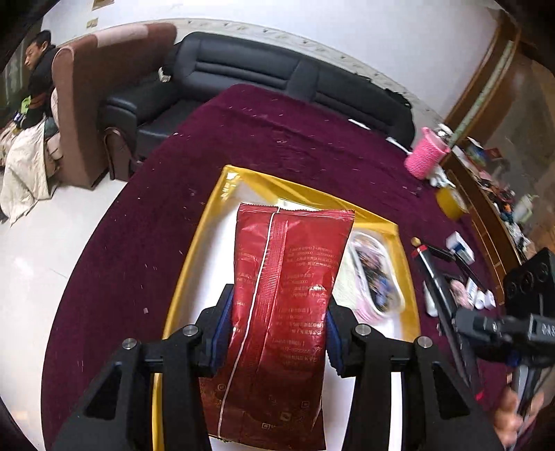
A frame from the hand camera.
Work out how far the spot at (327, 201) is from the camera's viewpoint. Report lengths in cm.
approx. 22.8 cm

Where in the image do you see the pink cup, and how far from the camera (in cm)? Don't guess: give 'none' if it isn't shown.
(427, 153), 44.0 cm

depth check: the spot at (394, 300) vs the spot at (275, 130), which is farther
the spot at (275, 130)

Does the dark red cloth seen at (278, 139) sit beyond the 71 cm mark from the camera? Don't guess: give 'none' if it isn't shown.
nope

